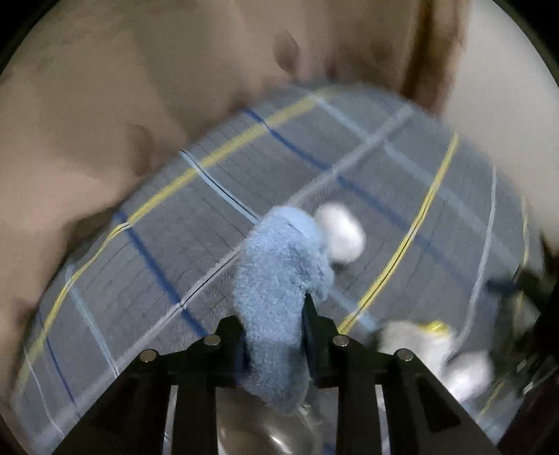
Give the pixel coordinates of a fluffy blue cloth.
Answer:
[276, 273]

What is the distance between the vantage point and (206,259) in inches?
6.94

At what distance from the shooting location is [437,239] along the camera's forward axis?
173 millimetres

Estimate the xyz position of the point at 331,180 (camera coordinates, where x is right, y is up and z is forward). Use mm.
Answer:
(56, 61, 205)

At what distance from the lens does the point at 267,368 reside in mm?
85

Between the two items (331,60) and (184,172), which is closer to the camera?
(184,172)

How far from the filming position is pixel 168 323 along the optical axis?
0.513ft

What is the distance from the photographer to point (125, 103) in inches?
4.87

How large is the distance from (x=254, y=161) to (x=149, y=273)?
0.152 m

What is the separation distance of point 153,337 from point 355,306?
0.172 m

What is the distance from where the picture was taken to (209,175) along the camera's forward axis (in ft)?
0.675

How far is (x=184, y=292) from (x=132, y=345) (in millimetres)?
77

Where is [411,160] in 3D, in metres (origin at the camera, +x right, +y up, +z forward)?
(0.172, 0.102, 0.217)

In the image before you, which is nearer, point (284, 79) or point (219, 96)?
point (219, 96)

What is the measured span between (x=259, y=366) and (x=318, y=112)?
0.929 ft

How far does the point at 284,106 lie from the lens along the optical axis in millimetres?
243

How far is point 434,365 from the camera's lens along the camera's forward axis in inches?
4.56

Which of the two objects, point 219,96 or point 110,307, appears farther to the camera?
point 219,96
